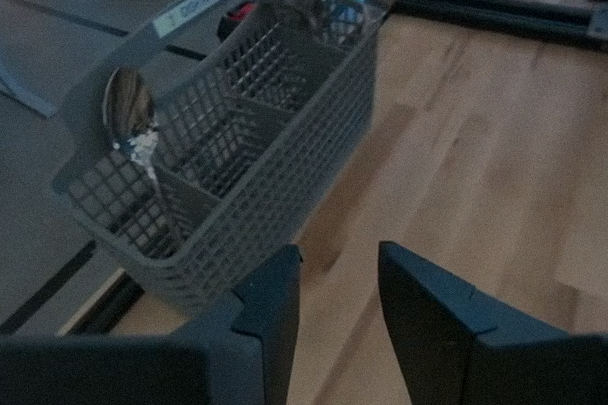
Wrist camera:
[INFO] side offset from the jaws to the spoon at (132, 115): 0.134 meters left
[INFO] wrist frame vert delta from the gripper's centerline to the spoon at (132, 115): 0.019 meters up
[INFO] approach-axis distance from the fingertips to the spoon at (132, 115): 0.169 meters
